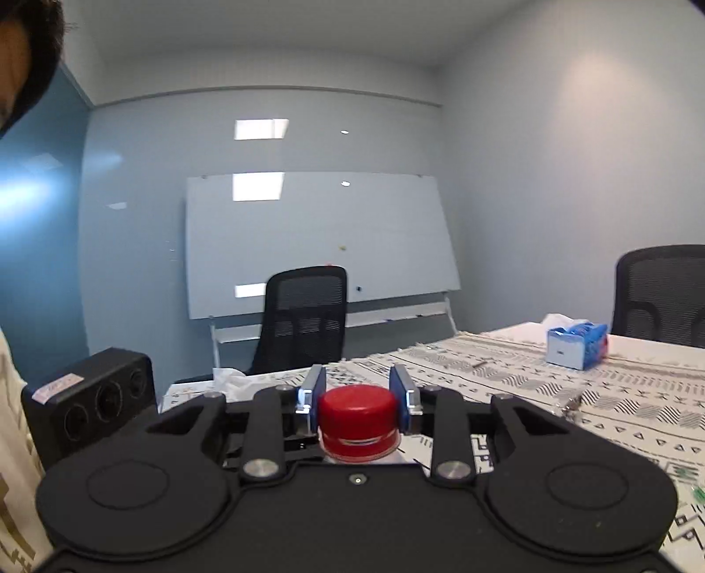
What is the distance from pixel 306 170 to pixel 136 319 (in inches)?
59.46

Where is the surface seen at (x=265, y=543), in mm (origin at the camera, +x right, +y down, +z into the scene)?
(-14, 38, 38)

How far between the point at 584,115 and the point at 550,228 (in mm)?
742

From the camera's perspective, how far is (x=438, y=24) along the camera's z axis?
1907 millimetres

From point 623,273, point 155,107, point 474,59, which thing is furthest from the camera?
point 474,59

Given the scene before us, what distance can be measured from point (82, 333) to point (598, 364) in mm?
2521

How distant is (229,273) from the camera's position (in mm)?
1891

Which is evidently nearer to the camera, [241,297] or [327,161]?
[241,297]

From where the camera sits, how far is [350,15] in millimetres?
1829

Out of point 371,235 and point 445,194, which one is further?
point 445,194

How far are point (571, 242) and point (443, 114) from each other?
1.682m

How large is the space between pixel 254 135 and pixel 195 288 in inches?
45.14

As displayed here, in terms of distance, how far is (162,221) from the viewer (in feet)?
5.951

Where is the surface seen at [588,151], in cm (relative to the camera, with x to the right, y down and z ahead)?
(130.2, -79.4, 135.7)

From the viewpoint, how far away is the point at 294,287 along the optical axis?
1244mm

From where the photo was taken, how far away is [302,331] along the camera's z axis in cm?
124.1

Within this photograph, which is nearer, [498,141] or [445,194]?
[498,141]

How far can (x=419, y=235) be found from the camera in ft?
7.488

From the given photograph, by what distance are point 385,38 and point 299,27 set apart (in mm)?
729

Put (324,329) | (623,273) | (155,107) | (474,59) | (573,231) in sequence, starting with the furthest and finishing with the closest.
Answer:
(474,59)
(155,107)
(573,231)
(324,329)
(623,273)

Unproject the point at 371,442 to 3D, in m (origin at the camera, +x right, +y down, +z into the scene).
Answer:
(0.006, 0.051, 0.105)

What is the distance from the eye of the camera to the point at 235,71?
6.513 feet

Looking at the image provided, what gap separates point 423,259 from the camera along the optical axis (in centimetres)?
225.8
